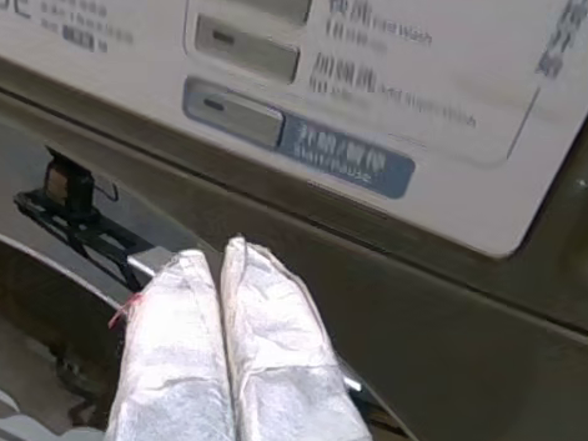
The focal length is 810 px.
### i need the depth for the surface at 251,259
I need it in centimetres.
It's 12.1 cm away.

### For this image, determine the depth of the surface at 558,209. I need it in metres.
Close to 0.207 m.

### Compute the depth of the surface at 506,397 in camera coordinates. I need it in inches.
9.7 in or so.

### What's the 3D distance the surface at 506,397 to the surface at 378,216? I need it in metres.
Around 0.069 m.

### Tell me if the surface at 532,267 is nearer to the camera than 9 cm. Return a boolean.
false

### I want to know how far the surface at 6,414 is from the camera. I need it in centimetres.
Roughly 41.9 cm.

